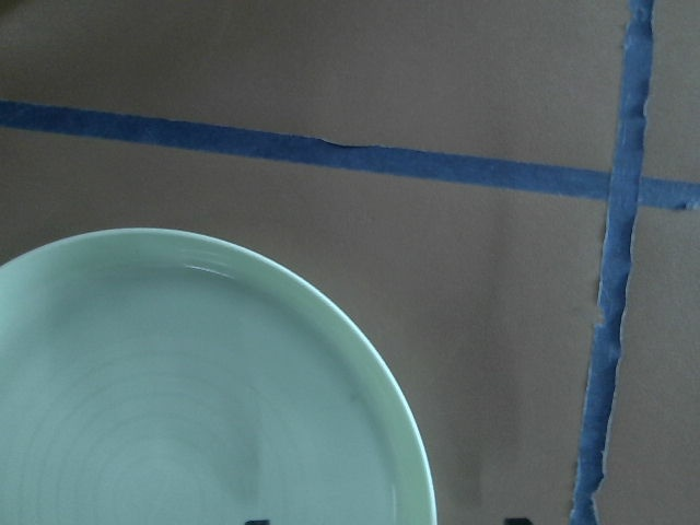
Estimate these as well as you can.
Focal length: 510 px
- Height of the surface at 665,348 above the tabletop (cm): 0
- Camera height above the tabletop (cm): 18
